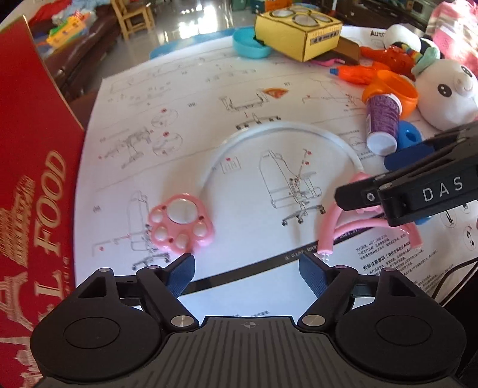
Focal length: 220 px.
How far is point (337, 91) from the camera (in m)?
0.27
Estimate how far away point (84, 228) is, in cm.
19.1
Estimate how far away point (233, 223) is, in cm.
18.7
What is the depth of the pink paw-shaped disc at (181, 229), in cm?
17.8
